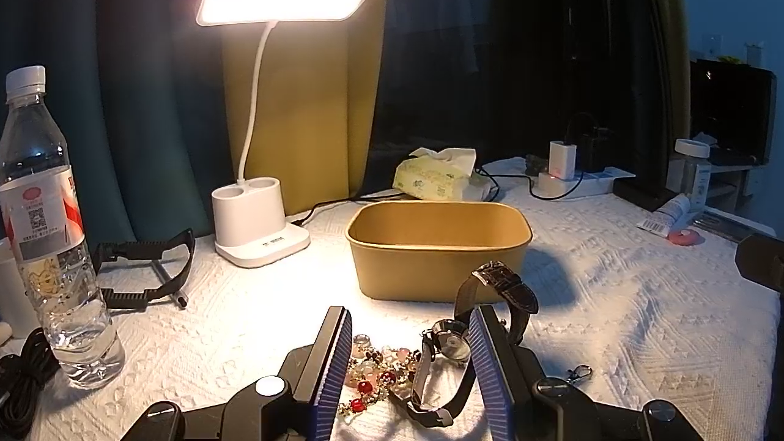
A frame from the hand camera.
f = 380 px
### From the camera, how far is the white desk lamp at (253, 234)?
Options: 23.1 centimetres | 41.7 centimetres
41.7 centimetres

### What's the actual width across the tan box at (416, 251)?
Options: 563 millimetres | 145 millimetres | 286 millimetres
145 millimetres

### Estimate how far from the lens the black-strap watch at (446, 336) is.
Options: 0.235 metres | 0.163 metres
0.235 metres

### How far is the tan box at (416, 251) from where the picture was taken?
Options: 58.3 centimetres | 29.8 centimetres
29.8 centimetres

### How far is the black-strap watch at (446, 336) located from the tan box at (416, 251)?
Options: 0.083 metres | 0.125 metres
0.083 metres

